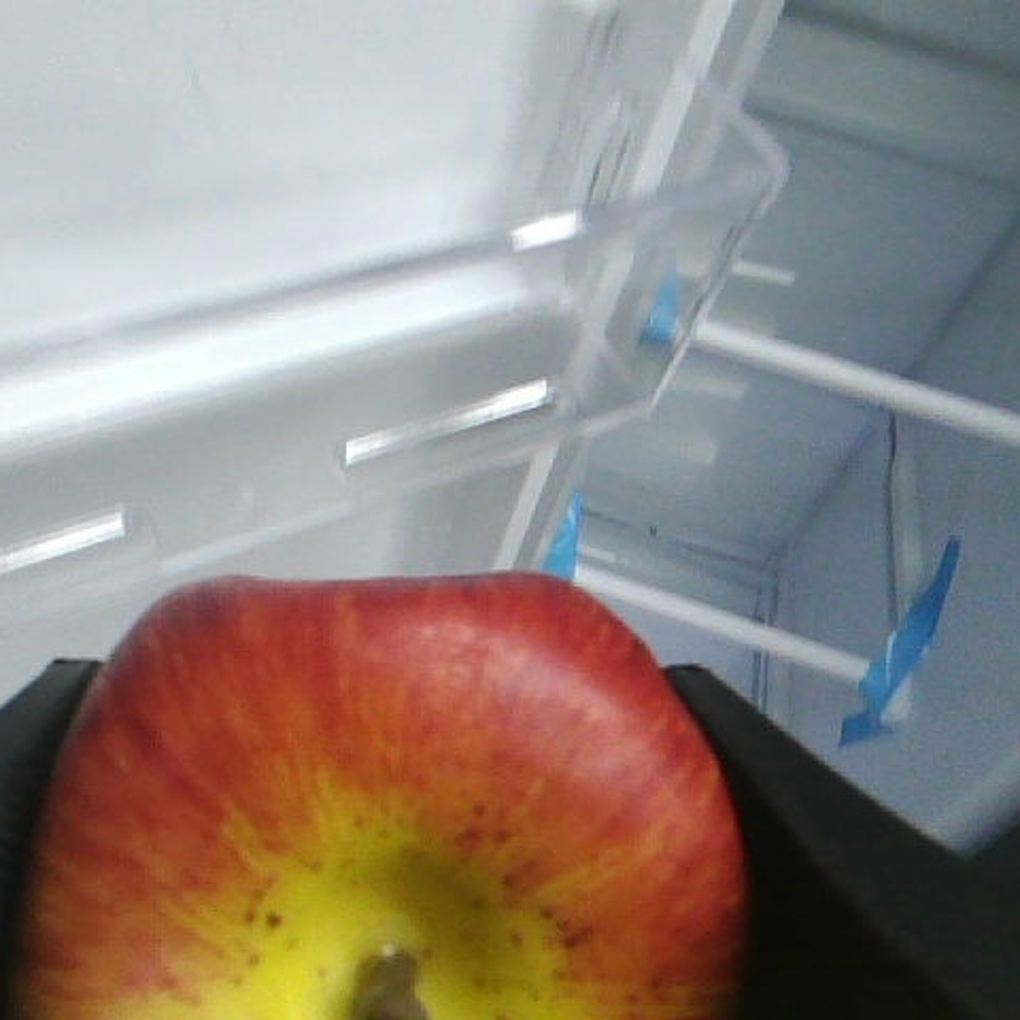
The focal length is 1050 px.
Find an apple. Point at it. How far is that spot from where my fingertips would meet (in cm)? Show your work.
Where the fingertips would meet: at (396, 744), depth ≈ 12.0 cm
Apple: at (389, 797), depth ≈ 8.6 cm
Ahead = object depth − fingertip depth = 8.6 − 12.0 = -3.4 cm
Right of the fingertips ≈ -0.1 cm
Down from the fingertips ≈ -0.4 cm
Distance = √(ahead² + right² + down²) = √((-3.4)² + (-0.1)² + (-0.4)²) = 3.4 cm
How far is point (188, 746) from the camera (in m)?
0.079
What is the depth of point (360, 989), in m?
0.090
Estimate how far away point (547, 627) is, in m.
0.092
